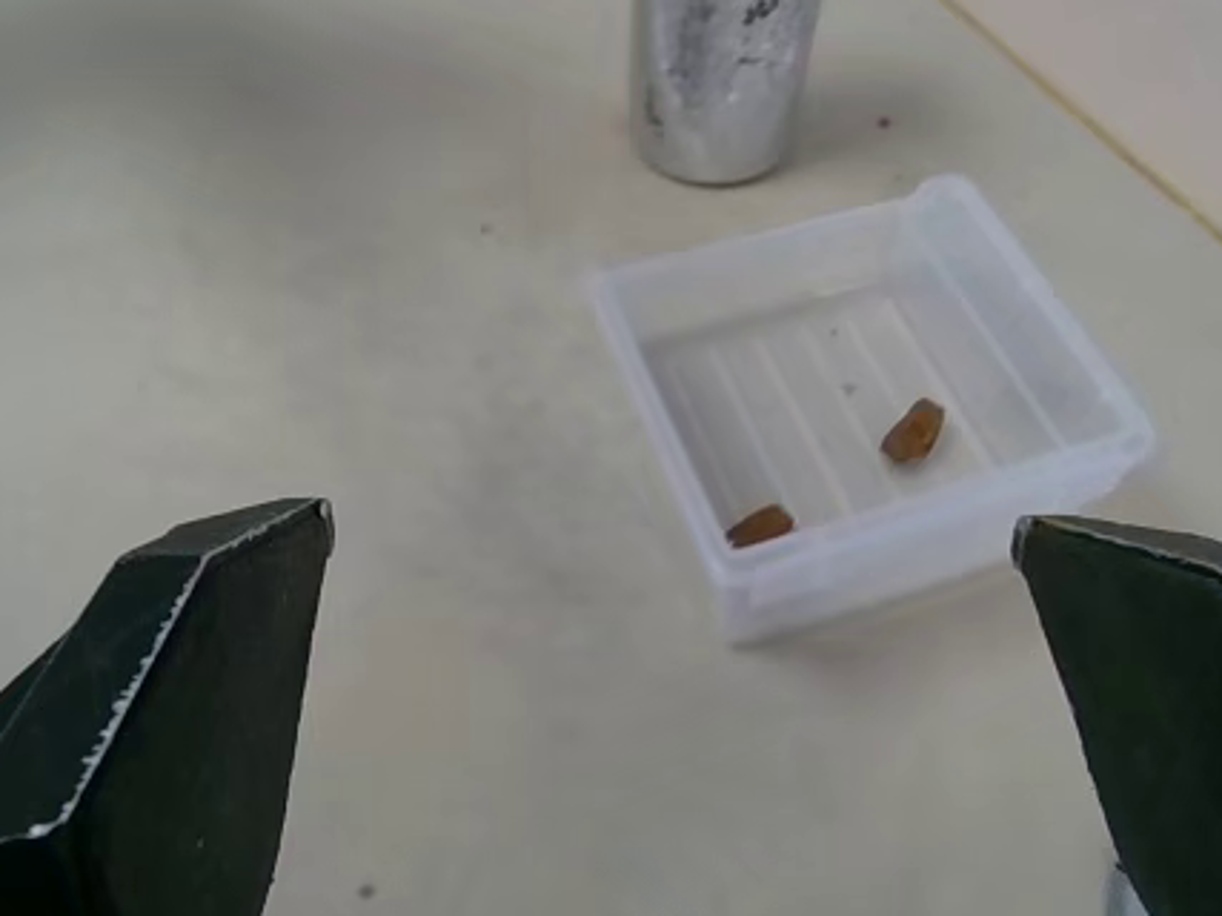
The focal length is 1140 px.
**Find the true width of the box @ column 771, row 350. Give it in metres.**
I'd put it at 0.115 metres.

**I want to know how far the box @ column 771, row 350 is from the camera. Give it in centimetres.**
30.4 centimetres from the camera.

